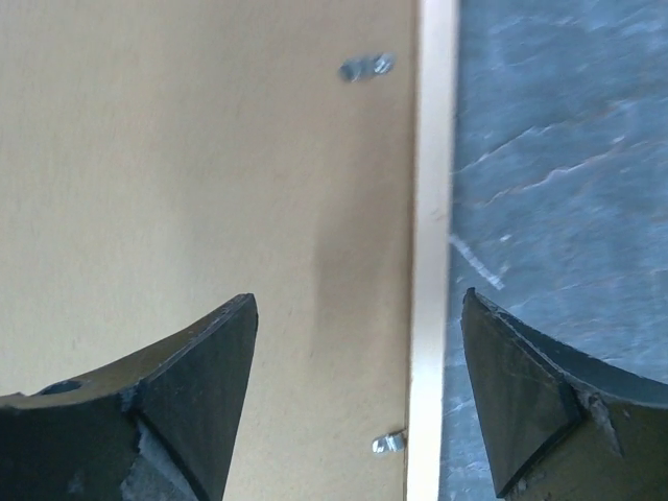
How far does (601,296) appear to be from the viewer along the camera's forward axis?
20.9cm

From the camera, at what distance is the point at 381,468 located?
0.225m

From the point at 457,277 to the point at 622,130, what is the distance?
102 millimetres

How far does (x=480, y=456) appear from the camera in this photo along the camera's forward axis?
0.222 meters

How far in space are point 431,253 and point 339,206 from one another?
0.048 metres

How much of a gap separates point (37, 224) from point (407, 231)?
0.564 feet

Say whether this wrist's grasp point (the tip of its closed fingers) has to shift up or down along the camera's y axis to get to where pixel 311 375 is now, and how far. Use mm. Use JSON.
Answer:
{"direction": "down", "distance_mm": 43}

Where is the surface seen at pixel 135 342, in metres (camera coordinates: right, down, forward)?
(-0.095, 0.044, 0.222)

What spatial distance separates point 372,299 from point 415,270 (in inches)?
0.97

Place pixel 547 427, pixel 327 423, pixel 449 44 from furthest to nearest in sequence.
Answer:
pixel 327 423, pixel 449 44, pixel 547 427

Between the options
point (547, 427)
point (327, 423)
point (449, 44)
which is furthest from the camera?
point (327, 423)

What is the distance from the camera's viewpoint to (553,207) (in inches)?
8.07

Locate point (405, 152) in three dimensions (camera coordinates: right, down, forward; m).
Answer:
(0.033, -0.045, 0.205)

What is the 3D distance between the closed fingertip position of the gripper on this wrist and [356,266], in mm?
64

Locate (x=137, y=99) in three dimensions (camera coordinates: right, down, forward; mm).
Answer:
(-88, -68, 207)

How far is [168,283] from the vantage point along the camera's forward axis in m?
0.218

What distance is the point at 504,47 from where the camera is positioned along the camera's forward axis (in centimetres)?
19.7

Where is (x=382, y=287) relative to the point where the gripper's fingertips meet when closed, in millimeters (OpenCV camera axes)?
(15, 0, 64)

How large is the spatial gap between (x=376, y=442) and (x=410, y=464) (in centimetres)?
2.0

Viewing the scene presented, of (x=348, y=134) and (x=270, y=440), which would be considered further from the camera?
(x=270, y=440)

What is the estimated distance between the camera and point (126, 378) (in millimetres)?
81

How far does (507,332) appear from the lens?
102 millimetres

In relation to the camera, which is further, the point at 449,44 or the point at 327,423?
the point at 327,423

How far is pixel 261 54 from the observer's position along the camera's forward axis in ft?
0.665

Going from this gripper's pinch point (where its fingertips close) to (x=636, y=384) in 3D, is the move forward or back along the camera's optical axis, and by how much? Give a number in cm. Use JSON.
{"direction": "back", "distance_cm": 7.7}

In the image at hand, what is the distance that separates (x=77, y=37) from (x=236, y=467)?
21.3 centimetres

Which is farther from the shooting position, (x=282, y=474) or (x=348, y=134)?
(x=282, y=474)
